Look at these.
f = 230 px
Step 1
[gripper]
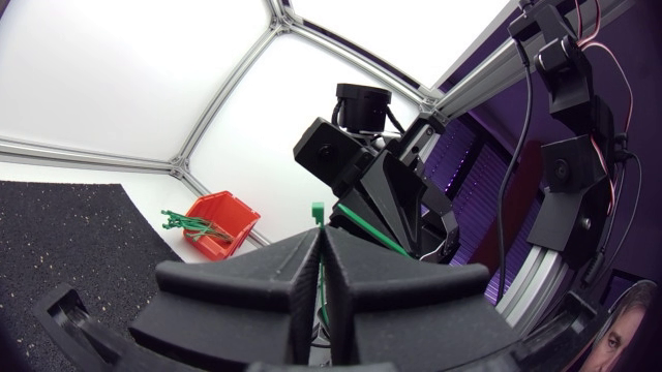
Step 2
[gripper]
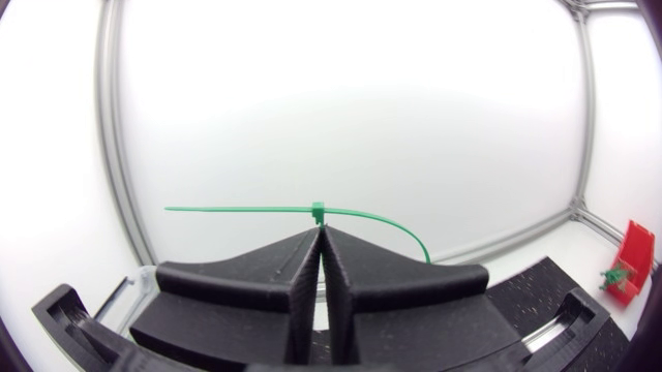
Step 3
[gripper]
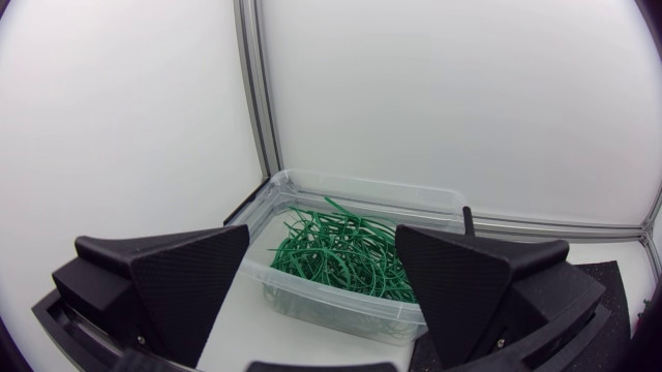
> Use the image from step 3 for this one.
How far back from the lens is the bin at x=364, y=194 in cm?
approximately 33.9 cm
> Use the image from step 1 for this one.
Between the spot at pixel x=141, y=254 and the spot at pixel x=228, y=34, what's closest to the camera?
the spot at pixel x=141, y=254
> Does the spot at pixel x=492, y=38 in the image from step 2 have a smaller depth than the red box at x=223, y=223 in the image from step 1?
yes
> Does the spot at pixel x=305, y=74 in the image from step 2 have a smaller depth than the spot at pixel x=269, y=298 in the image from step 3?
no
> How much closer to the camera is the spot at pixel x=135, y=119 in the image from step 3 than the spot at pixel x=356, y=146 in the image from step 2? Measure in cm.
16.0 cm
